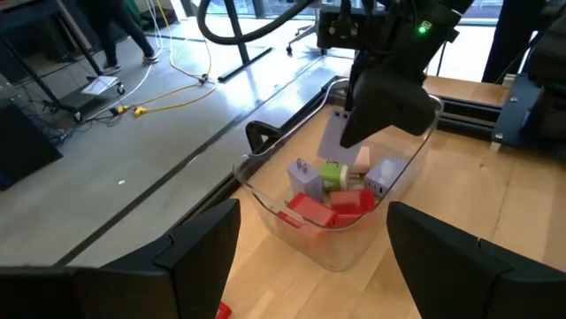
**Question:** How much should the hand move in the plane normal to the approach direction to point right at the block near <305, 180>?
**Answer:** 1.5 centimetres to the right; 9.3 centimetres down

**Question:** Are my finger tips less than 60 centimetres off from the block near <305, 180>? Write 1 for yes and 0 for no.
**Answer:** 1

